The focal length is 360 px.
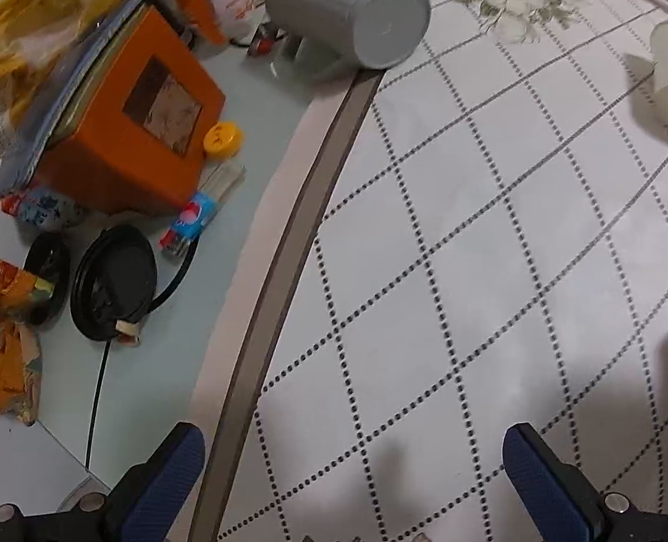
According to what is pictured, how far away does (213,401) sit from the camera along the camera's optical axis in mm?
207

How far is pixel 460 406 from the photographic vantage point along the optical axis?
0.171 meters

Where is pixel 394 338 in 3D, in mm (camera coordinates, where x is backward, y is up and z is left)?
(-190, -36, -33)

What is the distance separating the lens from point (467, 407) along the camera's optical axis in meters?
0.170

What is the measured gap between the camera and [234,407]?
0.202m

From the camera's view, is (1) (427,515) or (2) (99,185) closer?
(1) (427,515)

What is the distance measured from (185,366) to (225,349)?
3.8 centimetres

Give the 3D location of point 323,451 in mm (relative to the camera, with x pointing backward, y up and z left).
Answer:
(-182, -99, 7)

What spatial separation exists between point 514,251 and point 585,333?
2.47 inches

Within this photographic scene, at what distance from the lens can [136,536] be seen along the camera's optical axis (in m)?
0.058

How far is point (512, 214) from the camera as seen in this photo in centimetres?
19.3

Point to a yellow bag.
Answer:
(30, 7)

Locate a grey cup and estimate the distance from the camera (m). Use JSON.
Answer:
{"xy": [349, 16], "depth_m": 0.190}

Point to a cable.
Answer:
(99, 387)

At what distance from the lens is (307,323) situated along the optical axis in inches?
8.08

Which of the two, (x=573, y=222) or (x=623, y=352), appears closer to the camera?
(x=623, y=352)

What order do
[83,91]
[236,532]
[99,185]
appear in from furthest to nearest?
[99,185]
[236,532]
[83,91]

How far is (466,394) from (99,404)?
0.275 m

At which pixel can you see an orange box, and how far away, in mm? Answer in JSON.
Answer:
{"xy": [136, 120], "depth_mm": 192}

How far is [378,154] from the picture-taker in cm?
22.5

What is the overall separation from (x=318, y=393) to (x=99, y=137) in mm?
195
